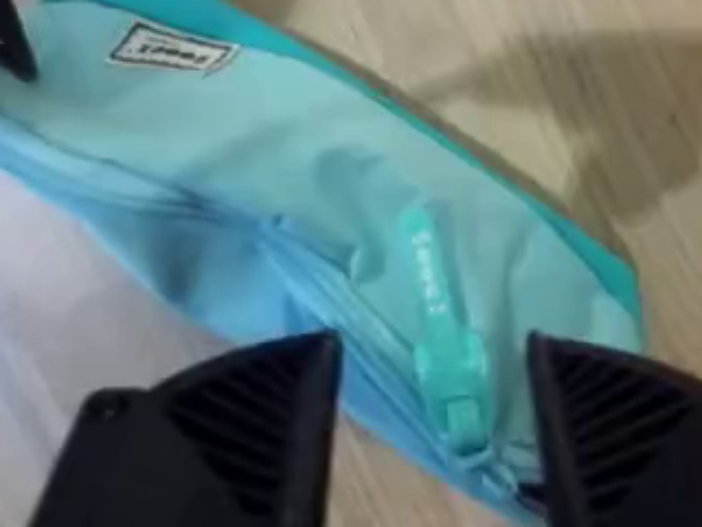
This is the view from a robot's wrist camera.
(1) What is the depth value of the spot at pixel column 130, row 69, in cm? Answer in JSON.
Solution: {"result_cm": 23.6}
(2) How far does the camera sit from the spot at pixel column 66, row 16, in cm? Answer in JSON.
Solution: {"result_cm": 24.9}
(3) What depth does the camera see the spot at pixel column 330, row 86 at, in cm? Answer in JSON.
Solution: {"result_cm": 24.2}
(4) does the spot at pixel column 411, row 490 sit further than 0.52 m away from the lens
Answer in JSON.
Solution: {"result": false}
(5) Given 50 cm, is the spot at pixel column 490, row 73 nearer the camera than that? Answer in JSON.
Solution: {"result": true}
